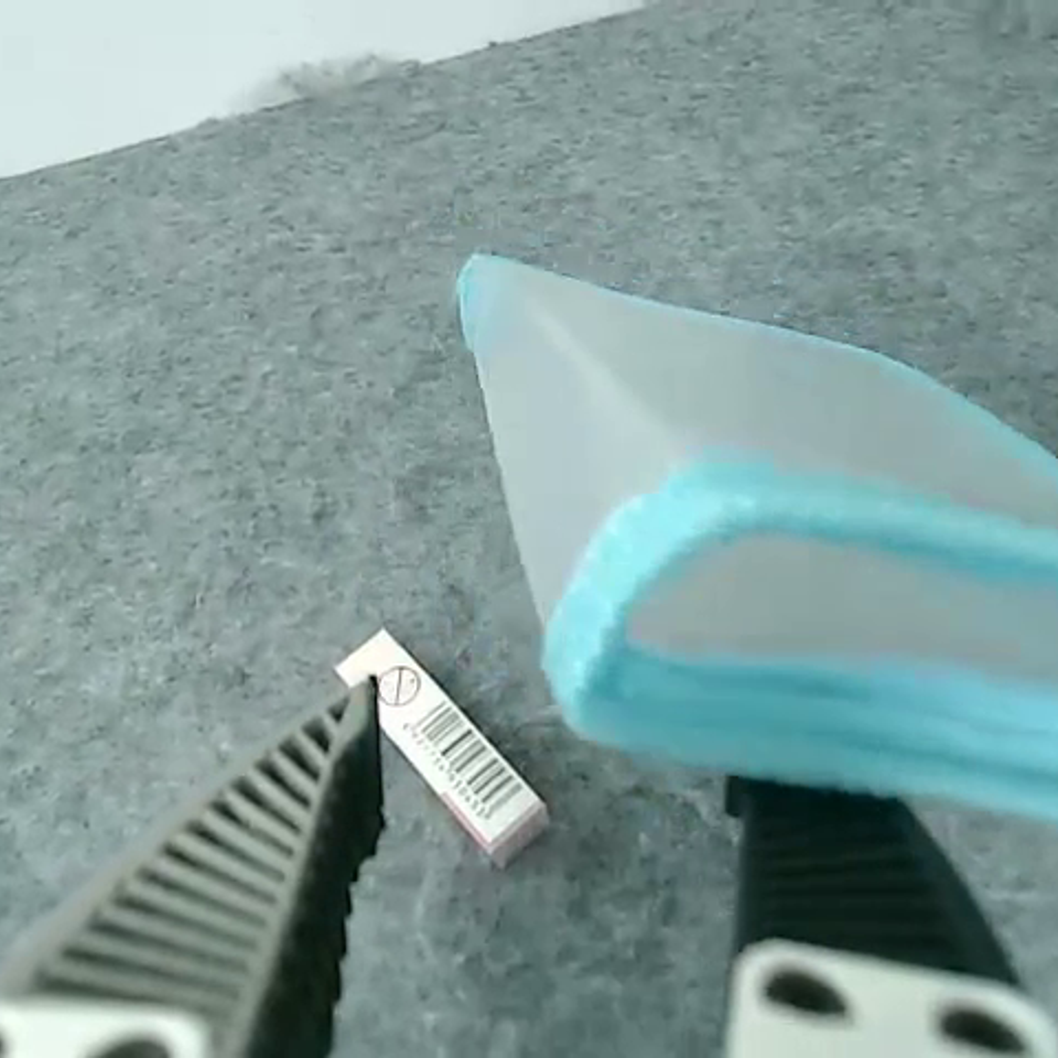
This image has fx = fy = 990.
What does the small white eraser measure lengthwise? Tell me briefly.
Maybe 2.5 inches.

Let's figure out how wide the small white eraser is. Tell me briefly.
Around 0.7 inches across.

